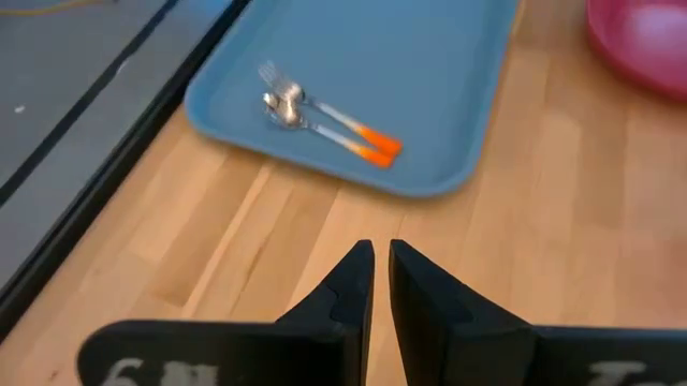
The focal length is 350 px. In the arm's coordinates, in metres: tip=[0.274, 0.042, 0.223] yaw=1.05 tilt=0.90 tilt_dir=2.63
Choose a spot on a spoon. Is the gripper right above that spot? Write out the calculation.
Spoon: pixel (332, 134)
Where the gripper would land: (362, 353)
Offset right in the picture ≈ -0.031 m
Offset up in the picture ≈ 0.233 m
Picture right, in the arm's axes = (cos(yaw), sin(yaw)) = (cos(1.05), sin(1.05)) = (0.498, 0.867)
Picture up, in the arm's axes = (-sin(yaw), cos(yaw)) = (-0.867, 0.498)
Move = offset right × picture right + offset up × picture up = -0.031 × (0.498, 0.867) + 0.233 × (-0.867, 0.498) = (-0.217, 0.089) m
Goal = tip + move = (0.274, 0.042) + (-0.217, 0.089) = (0.057, 0.131) m
Distance to move = √((-0.217)² + 0.089²) = 0.235 m
Lined up (within 0.02 m)? 0.235 ≥ 0.02, so no
